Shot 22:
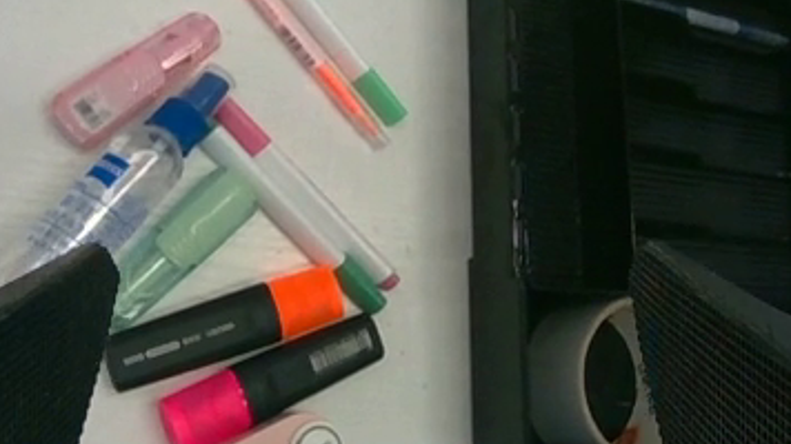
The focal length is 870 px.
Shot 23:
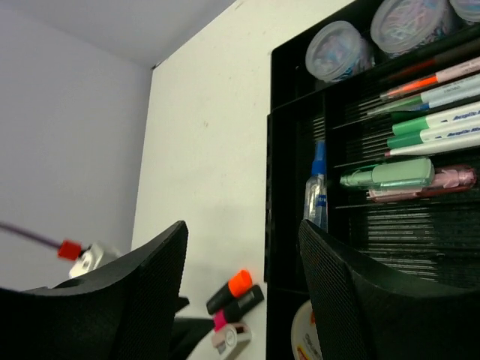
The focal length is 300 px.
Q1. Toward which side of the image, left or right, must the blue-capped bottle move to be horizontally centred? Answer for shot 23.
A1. Left.

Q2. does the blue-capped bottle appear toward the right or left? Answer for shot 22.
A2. Left.

